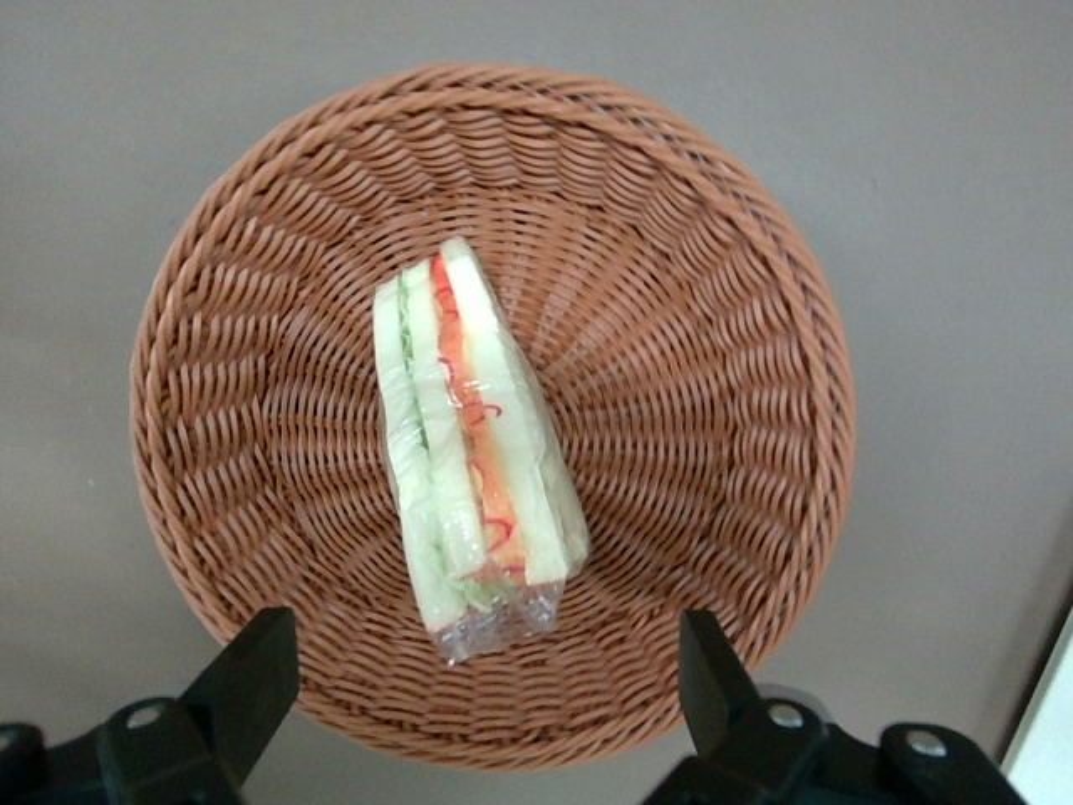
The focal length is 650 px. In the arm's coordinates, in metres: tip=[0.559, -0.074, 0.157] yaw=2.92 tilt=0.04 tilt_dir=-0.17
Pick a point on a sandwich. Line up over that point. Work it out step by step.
Sandwich: pixel (475, 455)
Where the gripper would land: (503, 569)
Gap right in the image: about -0.010 m
Gap up in the image: about 0.030 m
Image right, in the arm's axes = (cos(yaw), sin(yaw)) = (cos(2.92), sin(2.92)) = (-0.976, 0.220)
Image up, in the arm's axes = (-sin(yaw), cos(yaw)) = (-0.220, -0.976)
Move = gap right * image right + gap up * image up = -0.010 * (-0.976, 0.220) + 0.030 * (-0.220, -0.976) = (0.003, -0.031) m
Target = tip + move = (0.559, -0.074) + (0.003, -0.031) = (0.562, -0.105) m
Distance to move = sqrt(0.003^2 + (-0.031)^2) = 0.031 m
Lined up to begin with (within 0.02 m)? 0.031 >= 0.02, so no
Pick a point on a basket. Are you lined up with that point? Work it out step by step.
Basket: pixel (704, 384)
Where the gripper would land: (503, 569)
Gap right in the image: about 0.083 m
Gap up in the image: about 0.040 m
Image right, in the arm's axes = (cos(yaw), sin(yaw)) = (cos(2.92), sin(2.92)) = (-0.976, 0.220)
Image up, in the arm's axes = (-sin(yaw), cos(yaw)) = (-0.220, -0.976)
Move = gap right * image right + gap up * image up = 0.083 * (-0.976, 0.220) + 0.040 * (-0.220, -0.976) = (-0.090, -0.021) m
Target = tip + move = (0.559, -0.074) + (-0.090, -0.021) = (0.469, -0.095) m
Distance to move = sqrt((-0.090)^2 + (-0.021)^2) = 0.092 m
Lined up (within 0.02 m)? 0.092 >= 0.02, so no
